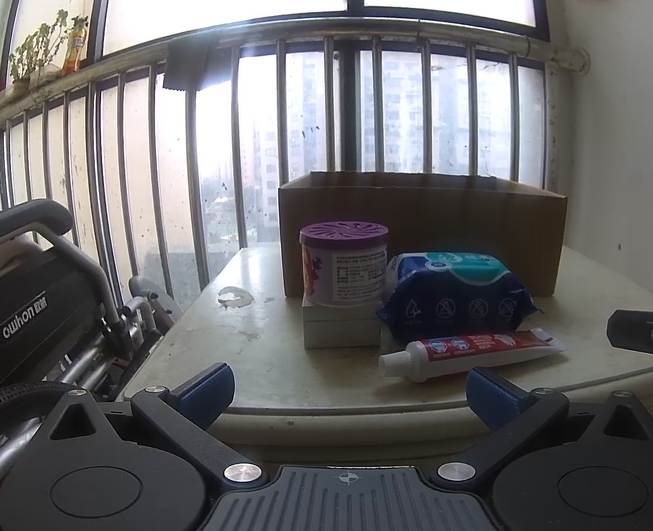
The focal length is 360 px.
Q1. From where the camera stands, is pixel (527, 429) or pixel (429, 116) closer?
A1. pixel (527, 429)

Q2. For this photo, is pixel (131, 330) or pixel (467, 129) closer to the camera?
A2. pixel (131, 330)

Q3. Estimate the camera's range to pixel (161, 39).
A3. ~861 millimetres

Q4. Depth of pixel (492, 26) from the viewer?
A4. ~830 millimetres

